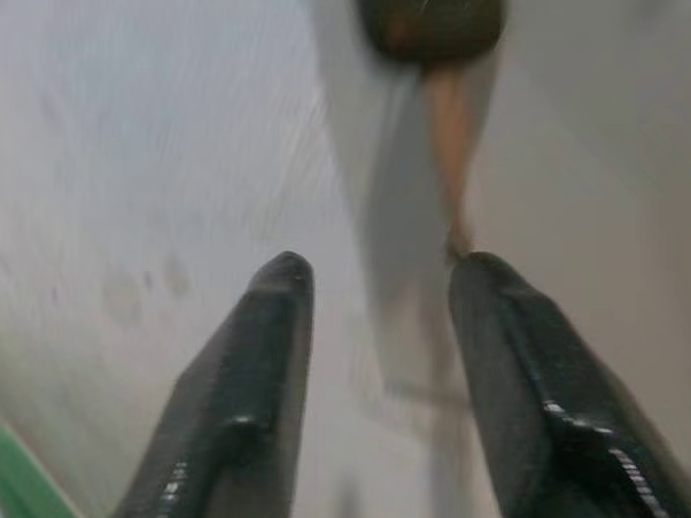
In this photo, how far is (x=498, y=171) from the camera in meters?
0.12

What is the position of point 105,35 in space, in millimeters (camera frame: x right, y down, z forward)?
(-119, -111, 227)

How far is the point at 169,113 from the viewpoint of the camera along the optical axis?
0.710ft

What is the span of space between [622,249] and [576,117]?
0.03 m

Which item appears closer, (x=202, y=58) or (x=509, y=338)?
(x=509, y=338)

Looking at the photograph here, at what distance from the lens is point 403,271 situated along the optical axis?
16.0 cm

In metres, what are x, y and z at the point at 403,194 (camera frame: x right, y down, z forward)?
(0.018, -0.020, 0.146)

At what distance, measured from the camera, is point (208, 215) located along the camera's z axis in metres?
0.23

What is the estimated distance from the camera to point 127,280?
1.095 ft

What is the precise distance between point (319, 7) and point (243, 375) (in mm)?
121

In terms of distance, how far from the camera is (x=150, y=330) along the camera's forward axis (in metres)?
0.34

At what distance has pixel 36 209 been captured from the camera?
0.41 meters

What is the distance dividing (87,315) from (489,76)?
1.413 ft

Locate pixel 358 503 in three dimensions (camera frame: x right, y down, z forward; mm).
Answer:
(7, 130, 250)

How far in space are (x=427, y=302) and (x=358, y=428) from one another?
3.73 inches

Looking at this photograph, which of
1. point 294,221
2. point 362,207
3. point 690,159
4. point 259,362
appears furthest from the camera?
point 294,221

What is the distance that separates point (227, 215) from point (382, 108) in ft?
0.35

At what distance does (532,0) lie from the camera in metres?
0.10

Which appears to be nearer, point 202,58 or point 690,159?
point 690,159

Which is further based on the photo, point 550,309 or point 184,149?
point 184,149

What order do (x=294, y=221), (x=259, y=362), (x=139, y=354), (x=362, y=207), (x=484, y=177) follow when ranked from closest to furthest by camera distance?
(x=259, y=362), (x=484, y=177), (x=362, y=207), (x=294, y=221), (x=139, y=354)

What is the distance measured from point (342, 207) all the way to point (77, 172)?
0.784 feet

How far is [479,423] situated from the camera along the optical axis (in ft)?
0.29
